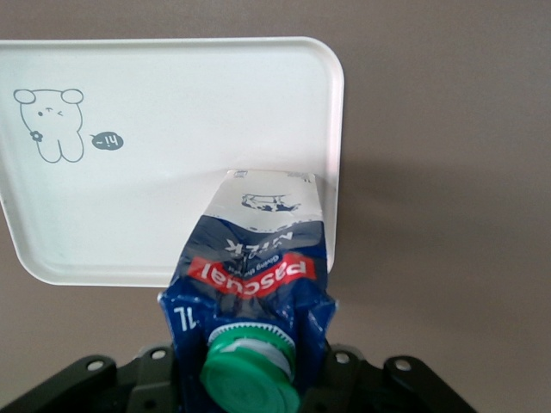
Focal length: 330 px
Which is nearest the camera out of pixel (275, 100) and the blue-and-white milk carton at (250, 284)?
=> blue-and-white milk carton at (250, 284)
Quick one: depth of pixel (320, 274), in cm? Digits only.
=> 13.6
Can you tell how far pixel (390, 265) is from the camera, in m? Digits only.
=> 0.326
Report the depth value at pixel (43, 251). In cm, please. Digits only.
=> 33.3
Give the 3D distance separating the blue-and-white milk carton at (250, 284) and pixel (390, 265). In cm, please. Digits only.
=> 22.8
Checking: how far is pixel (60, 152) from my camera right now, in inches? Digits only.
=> 11.7
